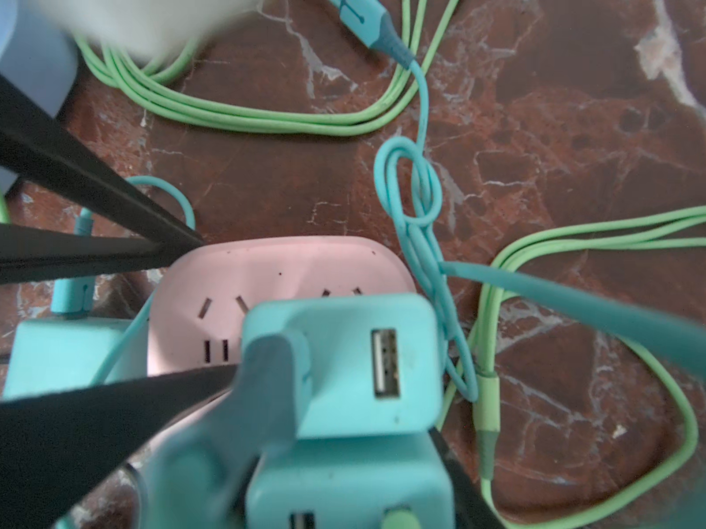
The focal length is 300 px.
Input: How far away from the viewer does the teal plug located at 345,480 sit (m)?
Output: 0.06 m
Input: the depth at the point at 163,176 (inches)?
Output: 5 in
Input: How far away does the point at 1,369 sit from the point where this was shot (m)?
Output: 0.13 m
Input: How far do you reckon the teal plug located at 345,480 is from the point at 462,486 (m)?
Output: 0.03 m
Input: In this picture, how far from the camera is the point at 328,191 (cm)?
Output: 14 cm
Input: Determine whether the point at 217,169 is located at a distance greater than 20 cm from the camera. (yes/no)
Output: No
